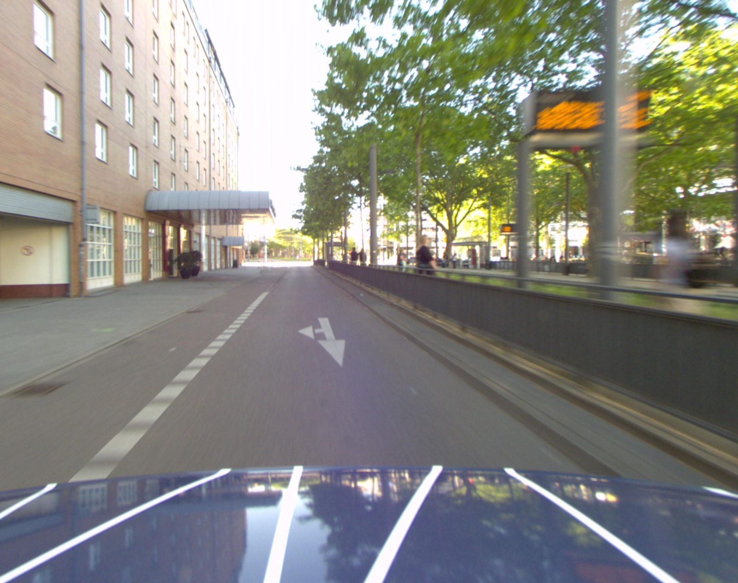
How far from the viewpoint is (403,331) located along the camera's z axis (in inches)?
341

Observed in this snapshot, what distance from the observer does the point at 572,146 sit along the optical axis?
599 centimetres

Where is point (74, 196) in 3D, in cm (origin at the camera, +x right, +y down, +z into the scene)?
(-1162, -372, 1432)

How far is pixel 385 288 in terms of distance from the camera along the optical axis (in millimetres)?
13027

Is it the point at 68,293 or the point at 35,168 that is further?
the point at 68,293

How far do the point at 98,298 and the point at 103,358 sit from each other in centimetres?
1079

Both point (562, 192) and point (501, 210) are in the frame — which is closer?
point (562, 192)

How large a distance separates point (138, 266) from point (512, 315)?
22.3 metres

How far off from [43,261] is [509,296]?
1696cm

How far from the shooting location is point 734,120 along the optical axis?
2086 centimetres

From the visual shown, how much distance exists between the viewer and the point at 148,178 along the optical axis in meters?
22.5

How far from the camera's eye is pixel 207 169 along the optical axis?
39.1 m

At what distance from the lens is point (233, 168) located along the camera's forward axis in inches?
2224

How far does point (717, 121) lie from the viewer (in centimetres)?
2360

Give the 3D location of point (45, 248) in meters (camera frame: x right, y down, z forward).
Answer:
(-12.72, -1.66, 14.22)

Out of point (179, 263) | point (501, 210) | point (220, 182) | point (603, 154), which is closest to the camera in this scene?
point (603, 154)

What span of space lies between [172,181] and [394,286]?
22732mm

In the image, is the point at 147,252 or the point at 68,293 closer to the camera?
the point at 68,293

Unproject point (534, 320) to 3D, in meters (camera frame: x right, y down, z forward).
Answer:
(1.77, 0.30, 4.98)

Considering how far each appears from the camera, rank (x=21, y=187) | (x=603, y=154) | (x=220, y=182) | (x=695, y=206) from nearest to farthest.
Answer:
1. (x=603, y=154)
2. (x=21, y=187)
3. (x=695, y=206)
4. (x=220, y=182)

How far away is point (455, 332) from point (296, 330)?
143 inches

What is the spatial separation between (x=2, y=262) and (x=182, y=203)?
10451mm

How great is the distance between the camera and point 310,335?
887 centimetres
